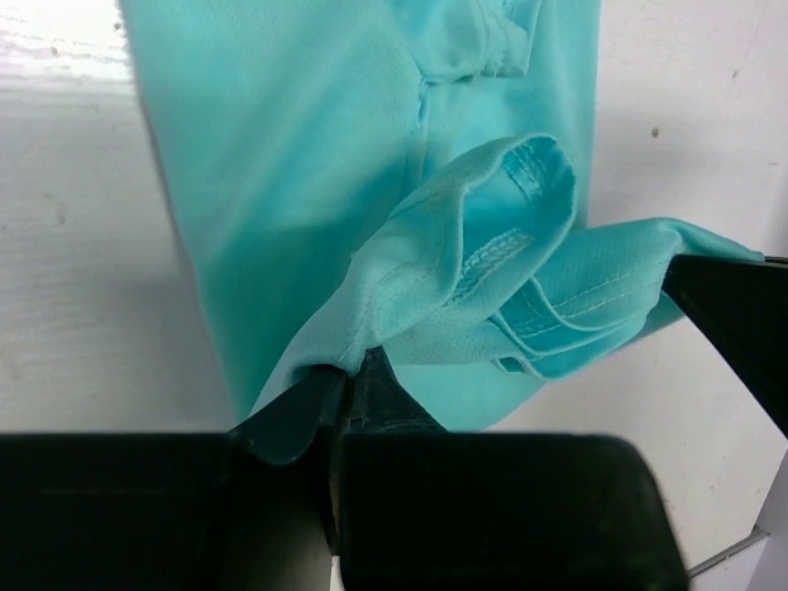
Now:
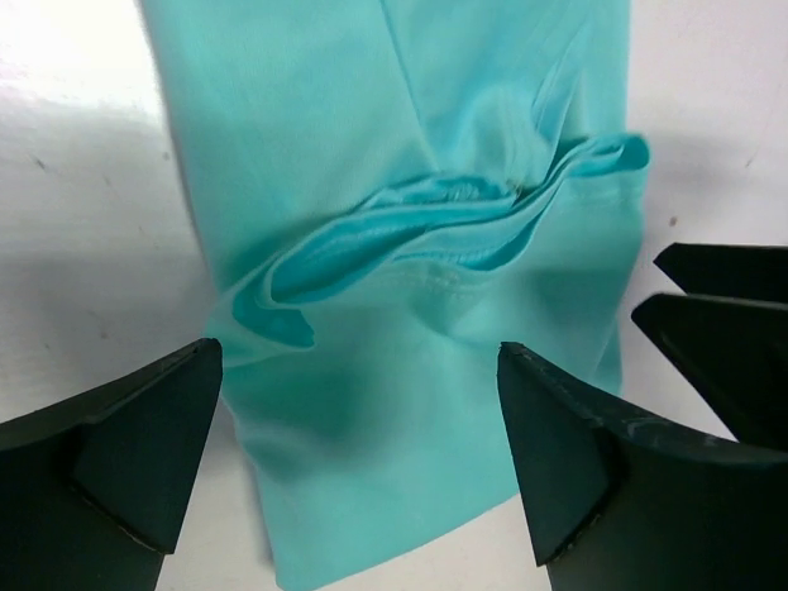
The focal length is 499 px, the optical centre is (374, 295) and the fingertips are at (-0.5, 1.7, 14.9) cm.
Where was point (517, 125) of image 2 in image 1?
[490, 15]
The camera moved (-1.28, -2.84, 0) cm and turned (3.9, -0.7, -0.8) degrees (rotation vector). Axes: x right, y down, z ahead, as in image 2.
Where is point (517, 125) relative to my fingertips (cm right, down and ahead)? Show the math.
In image 1: (490, 15)
Lens distortion: small
Corrected for the turn = (490, 15) rotated by (-3.9, 0.7, 0.8) degrees = (496, 59)
Disparity in y = 59 - 125 = -66 px
Pixels from centre = 59 - 295 = -236 px
Depth = (focal length * move down - pixels from centre * move ahead) / disparity = (499 * (-2.84) - (-236) * 0) / (-66) = (-1417.16 - 0) / (-66) = -1417.16 / (-66) = 21.5 cm
Right of the camera = (x - centre x) * depth / focal length = (517 - 374) * 21.5 / 499 = 6.2 cm
Down from the camera = (y - centre y) * depth / focal length = (125 - 295) * 21.5 / 499 = -7.3 cm
Offset = (right, down, depth) - fingertips = (6.2, -7.3, 21.5) - (-0.5, 1.7, 14.9) = (6.7, -9.0, 6.6) cm
Would the fingertips close on that exact spot? no
